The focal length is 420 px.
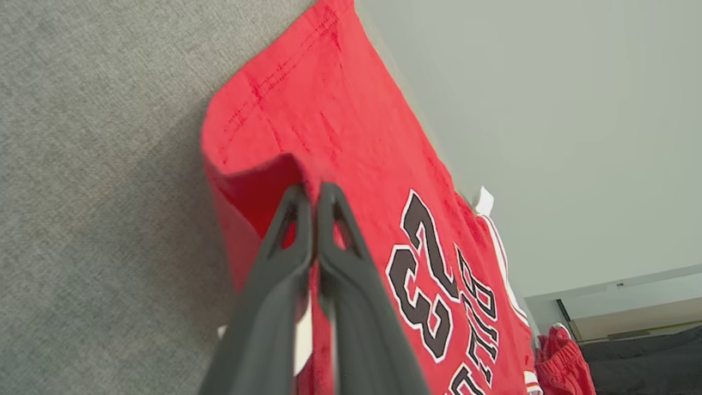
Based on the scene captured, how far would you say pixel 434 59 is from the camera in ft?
2.459

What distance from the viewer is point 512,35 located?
27.66 inches

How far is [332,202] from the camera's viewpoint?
9.4 centimetres

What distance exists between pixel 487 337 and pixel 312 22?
271 mm

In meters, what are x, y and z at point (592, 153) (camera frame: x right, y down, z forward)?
(0.423, -0.079, 0.784)

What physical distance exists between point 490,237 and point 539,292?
0.658m

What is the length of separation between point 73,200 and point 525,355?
1.371ft

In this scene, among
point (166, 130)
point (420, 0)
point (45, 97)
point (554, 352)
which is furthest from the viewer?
point (420, 0)

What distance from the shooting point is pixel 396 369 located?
0.063 metres

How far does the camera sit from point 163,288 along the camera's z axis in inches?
5.53

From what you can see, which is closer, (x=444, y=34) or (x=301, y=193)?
(x=301, y=193)

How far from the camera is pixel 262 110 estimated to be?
0.188m

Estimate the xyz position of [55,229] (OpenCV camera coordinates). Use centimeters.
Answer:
(-8.9, 1.0, 11.7)

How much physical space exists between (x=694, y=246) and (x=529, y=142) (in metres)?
0.357

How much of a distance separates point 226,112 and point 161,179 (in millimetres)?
39

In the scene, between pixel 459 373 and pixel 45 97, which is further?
pixel 459 373

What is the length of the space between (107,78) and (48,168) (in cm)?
3.8

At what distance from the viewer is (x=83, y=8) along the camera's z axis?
0.131m

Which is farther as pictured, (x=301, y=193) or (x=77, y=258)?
(x=77, y=258)

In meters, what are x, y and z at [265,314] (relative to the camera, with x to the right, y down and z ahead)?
(-0.014, 0.019, 0.067)

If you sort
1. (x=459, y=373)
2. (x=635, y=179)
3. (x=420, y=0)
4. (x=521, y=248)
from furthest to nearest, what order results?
(x=521, y=248)
(x=635, y=179)
(x=420, y=0)
(x=459, y=373)

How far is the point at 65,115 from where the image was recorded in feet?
0.400

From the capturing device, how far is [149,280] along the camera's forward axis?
0.137 meters
